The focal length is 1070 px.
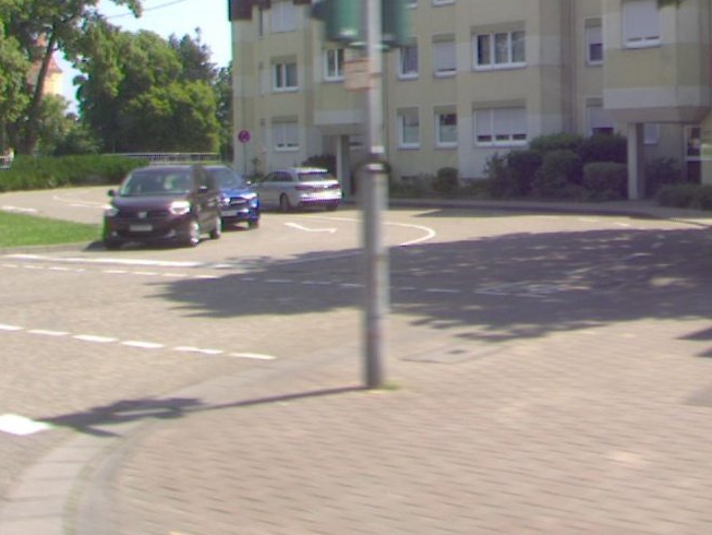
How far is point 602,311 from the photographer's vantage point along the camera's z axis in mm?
10622

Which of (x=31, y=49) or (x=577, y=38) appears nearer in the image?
(x=577, y=38)

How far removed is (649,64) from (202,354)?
77.1ft

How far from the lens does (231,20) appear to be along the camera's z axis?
5649 centimetres

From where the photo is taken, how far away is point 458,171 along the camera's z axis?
38846 millimetres

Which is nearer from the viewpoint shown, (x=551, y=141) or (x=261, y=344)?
(x=261, y=344)

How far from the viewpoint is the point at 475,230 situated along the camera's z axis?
2437 centimetres

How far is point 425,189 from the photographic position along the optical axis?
133 feet

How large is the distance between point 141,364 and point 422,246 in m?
11.9

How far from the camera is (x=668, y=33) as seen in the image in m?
29.4

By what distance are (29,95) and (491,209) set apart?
39.8 metres

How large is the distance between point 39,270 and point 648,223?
12.9m

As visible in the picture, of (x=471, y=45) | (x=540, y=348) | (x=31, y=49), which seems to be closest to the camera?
(x=540, y=348)

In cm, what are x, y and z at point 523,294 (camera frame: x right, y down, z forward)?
(197, 31, 1252)

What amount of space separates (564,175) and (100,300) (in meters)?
21.7

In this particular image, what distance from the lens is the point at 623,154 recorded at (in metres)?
33.8

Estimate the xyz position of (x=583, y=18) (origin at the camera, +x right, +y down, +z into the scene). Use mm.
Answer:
(8011, -8479, 36933)

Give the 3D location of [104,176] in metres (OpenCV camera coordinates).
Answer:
(-14.89, -5.51, 69.65)

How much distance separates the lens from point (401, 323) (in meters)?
10.5

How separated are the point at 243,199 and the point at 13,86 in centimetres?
3940

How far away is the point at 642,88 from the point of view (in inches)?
1188

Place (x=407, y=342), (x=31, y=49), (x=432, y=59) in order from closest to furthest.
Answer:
(x=407, y=342) → (x=432, y=59) → (x=31, y=49)

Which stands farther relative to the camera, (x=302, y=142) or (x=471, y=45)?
(x=302, y=142)
